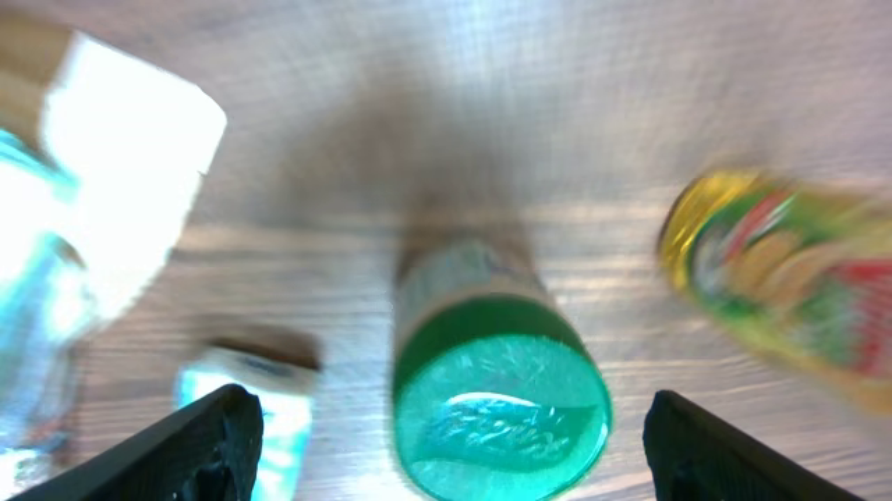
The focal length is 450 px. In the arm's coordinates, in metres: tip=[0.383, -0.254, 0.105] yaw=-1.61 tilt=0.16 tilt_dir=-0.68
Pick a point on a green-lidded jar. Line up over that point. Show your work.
Green-lidded jar: at (503, 398)
Spot straight below the gripper: (431, 323)
Gap right in the picture ≈ 0.020 m
Gap up in the picture ≈ -0.017 m
Picture right, in the arm's axes = (cos(yaw), sin(yaw)) = (cos(-1.61), sin(-1.61)) = (-0.039, -0.999)
Picture up, in the arm's axes = (-sin(yaw), cos(yaw)) = (0.999, -0.039)
Move = gap right × picture right + gap up × picture up = 0.020 × (-0.039, -0.999) + (-0.017) × (0.999, -0.039) = (-0.018, -0.019) m
Goal = tip + move = (0.383, -0.254) + (-0.018, -0.019) = (0.365, -0.273) m
Length of the move = √((-0.018)² + (-0.019)²) = 0.026 m
Lined up to begin with (within 0.02 m)? 0.026 ≥ 0.02, so no
